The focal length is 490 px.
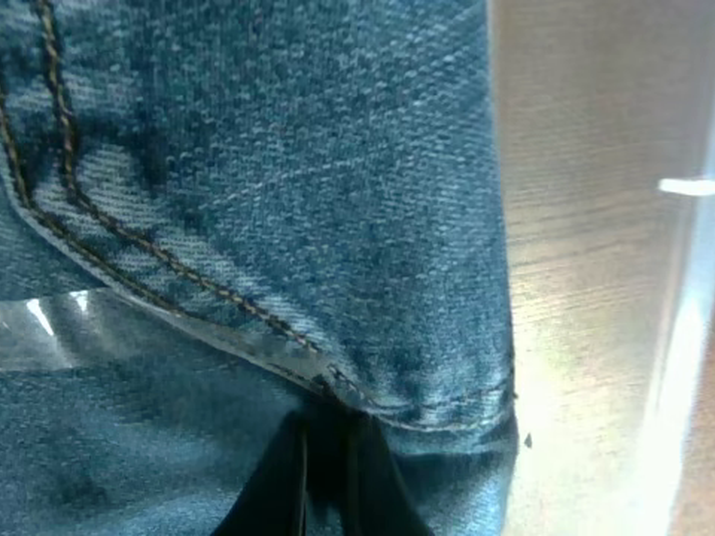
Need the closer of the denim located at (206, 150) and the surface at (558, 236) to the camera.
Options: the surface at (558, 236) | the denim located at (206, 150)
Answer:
the denim located at (206, 150)
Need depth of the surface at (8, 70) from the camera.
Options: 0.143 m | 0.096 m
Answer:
0.143 m
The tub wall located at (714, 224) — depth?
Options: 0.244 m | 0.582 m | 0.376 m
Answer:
0.244 m
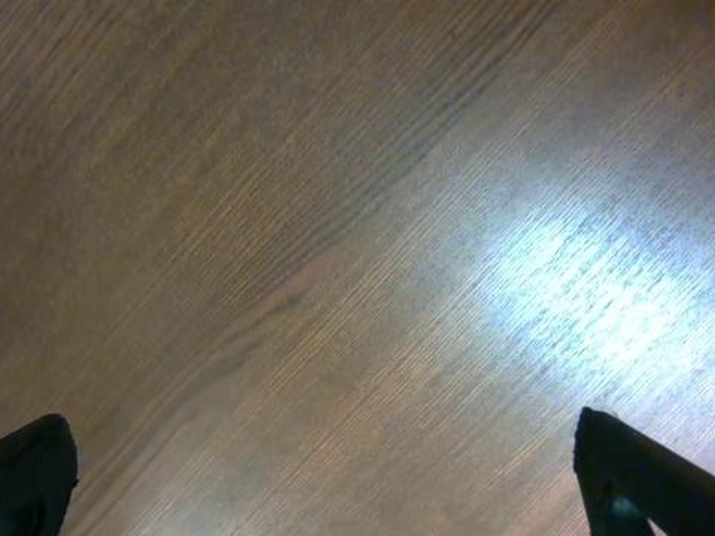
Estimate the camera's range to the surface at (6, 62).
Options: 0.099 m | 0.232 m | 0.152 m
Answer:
0.232 m
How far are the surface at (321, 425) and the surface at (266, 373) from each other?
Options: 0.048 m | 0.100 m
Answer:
0.048 m
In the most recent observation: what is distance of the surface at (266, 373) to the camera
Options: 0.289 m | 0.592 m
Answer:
0.289 m
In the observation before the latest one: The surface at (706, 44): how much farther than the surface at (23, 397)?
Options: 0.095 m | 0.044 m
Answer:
0.044 m
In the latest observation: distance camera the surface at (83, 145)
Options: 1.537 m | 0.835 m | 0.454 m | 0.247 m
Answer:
0.247 m
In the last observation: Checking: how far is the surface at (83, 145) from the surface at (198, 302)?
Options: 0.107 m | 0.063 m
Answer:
0.107 m
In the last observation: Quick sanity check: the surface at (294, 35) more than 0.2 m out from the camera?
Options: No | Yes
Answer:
Yes
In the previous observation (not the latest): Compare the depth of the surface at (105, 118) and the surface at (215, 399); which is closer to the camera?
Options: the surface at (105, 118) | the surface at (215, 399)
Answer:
the surface at (105, 118)
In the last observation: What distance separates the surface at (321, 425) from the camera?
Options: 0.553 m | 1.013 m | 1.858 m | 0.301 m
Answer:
0.301 m
